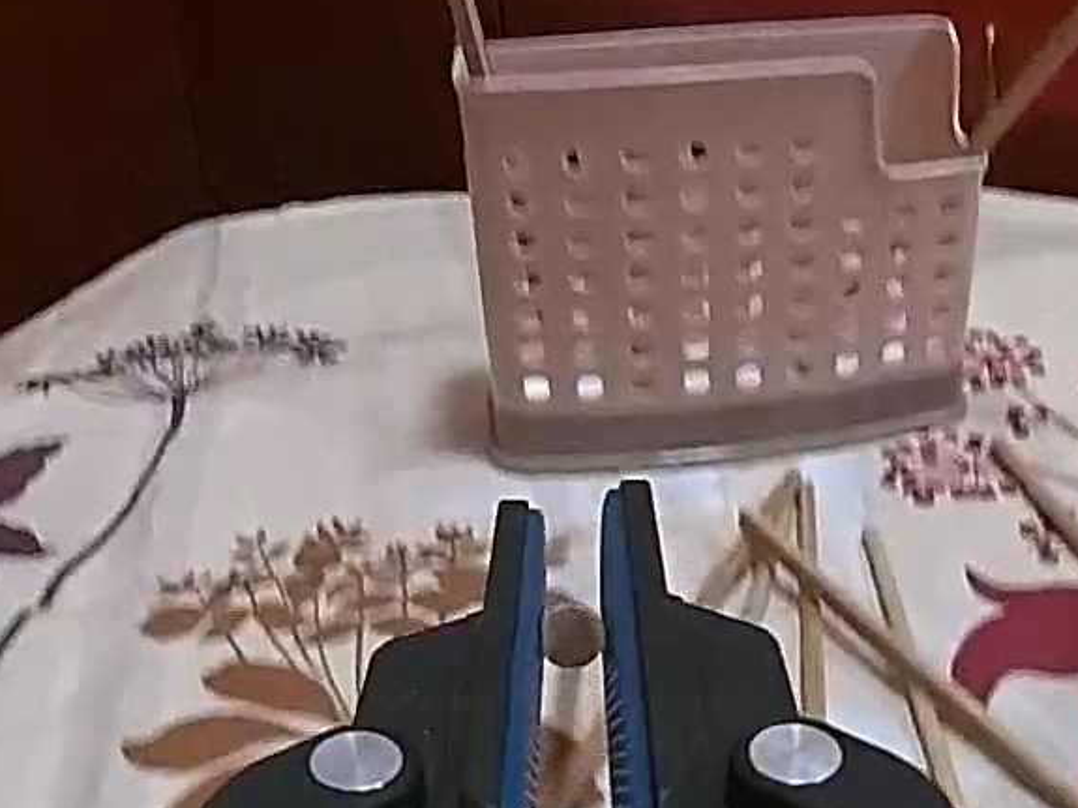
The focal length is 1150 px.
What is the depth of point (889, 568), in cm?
34.6
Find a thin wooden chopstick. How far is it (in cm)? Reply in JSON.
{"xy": [958, 707], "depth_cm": 28.0}
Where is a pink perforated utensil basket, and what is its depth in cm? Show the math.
Pixel: (720, 225)
Edge pixels: (479, 261), (977, 215)
Apparent size = sqrt((977 - 479)**2 + (261 - 215)**2) = 500 px
Real size ~ 17.8 cm
Depth = focal length * real size / apparent size = 1150 * 17.8 / 500 = 40.9 cm
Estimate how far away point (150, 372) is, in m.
0.505
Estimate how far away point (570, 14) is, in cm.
92.2
